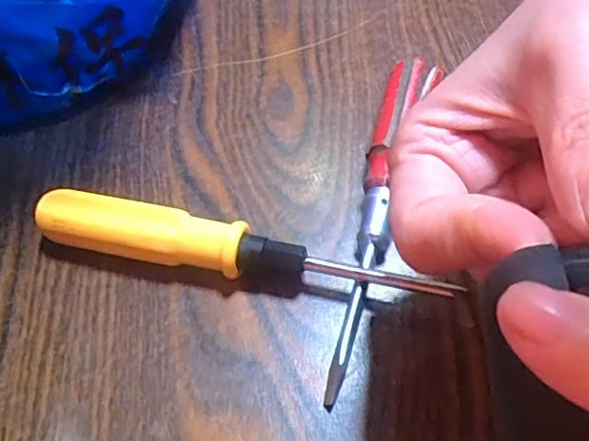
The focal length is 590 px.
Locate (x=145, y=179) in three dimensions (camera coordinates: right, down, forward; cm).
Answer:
(-6.3, -1.7, 24.7)

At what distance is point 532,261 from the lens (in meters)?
0.100

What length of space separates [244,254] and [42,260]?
3.23 inches

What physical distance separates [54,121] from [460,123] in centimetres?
19.2

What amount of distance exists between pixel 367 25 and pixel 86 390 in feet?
0.694

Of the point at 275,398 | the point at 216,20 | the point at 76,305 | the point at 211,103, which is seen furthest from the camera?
the point at 216,20

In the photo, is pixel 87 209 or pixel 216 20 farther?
pixel 216 20

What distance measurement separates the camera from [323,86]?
27.1 cm

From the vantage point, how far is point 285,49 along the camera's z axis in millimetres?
287

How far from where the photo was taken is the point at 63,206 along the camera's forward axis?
0.218m

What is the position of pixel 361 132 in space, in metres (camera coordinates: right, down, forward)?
(0.029, -0.038, 0.254)

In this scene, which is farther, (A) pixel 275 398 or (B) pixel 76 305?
(B) pixel 76 305

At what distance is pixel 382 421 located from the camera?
7.40 inches

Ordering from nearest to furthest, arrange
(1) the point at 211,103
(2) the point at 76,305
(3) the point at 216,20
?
(2) the point at 76,305 → (1) the point at 211,103 → (3) the point at 216,20

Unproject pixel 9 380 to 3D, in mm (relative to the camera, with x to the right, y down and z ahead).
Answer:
(-97, 55, 200)

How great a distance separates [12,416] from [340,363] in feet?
0.361

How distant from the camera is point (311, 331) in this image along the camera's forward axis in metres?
0.206

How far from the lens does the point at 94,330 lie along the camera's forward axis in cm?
21.0

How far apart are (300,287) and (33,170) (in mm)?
130

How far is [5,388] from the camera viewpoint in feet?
0.653

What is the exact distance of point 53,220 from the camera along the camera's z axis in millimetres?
216

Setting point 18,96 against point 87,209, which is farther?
point 18,96

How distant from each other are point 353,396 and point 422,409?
0.022m
